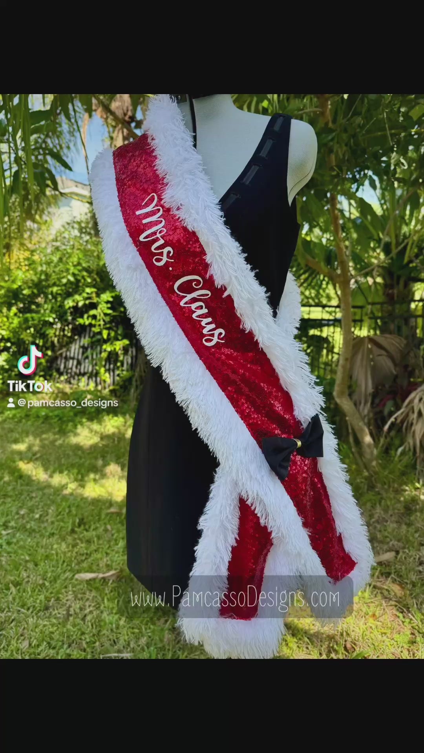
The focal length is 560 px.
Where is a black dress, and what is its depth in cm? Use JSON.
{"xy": [161, 415], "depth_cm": 100.6}
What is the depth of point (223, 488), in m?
0.944
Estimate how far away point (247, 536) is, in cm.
96.0
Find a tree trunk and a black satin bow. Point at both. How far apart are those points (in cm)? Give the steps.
Tree trunk: pixel (348, 345), depth ≈ 201.6 cm
Black satin bow: pixel (288, 446), depth ≈ 94.3 cm
Difference in the image plane ≈ 42.7 cm
Depth difference = 201.6 − 94.3 = 107.3 cm
Distance = √(difference in the image plane² + depth difference²) = √(42.7² + 107.3²) = 115.5 cm
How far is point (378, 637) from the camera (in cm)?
137.6
